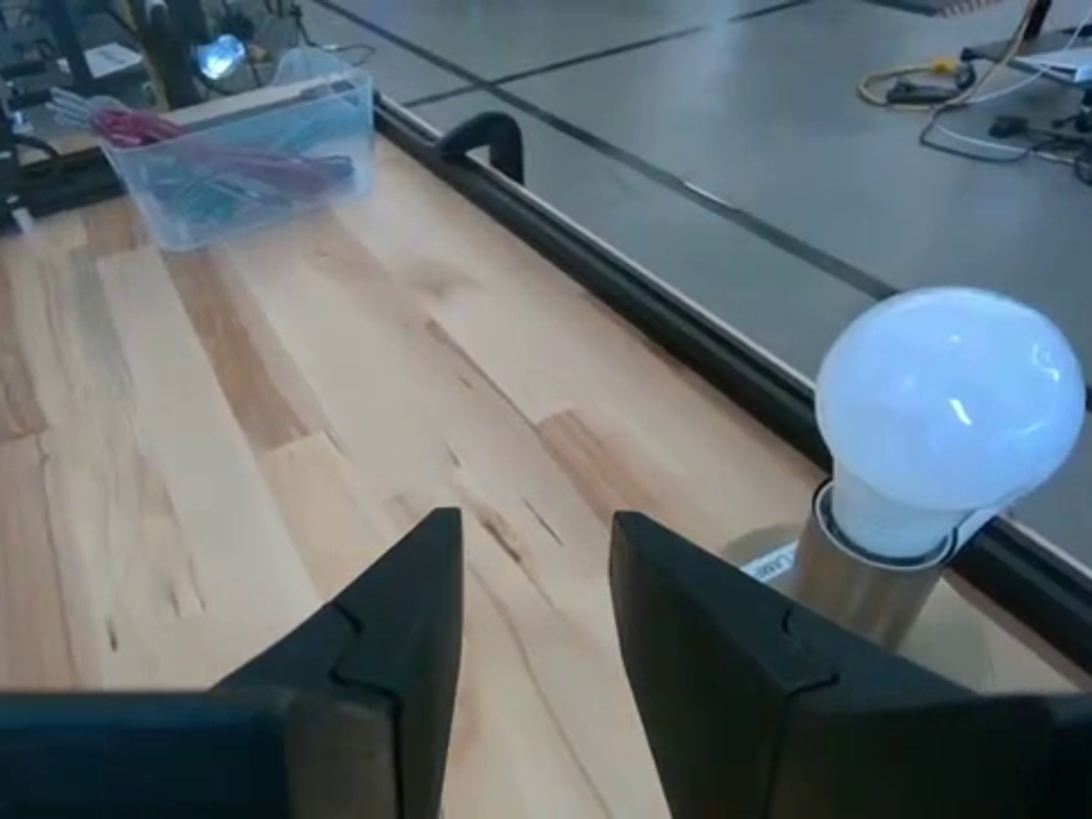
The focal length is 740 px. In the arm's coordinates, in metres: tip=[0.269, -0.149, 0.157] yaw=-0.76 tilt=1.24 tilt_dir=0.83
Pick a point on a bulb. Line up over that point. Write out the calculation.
Bulb: at (949, 383)
Where the gripper would land: below the picture
Offset right in the picture ~ 0.101 m
Offset up in the picture ~ 0.065 m
Picture right, in the arm's axes = (cos(yaw), sin(yaw)) = (cos(-0.76), sin(-0.76)) = (0.725, -0.689)
Picture up, in the arm's axes = (-sin(yaw), cos(yaw)) = (0.689, 0.725)
Move = offset right * picture right + offset up * picture up = 0.101 * (0.725, -0.689) + 0.065 * (0.689, 0.725) = (0.118, -0.022) m
Target = tip + move = (0.269, -0.149) + (0.118, -0.022) = (0.387, -0.171) m
Distance to move = sqrt(0.118**2 + (-0.022)**2) = 0.120 m
Already lined up (within 0.02 m)? 0.120 >= 0.02, so no
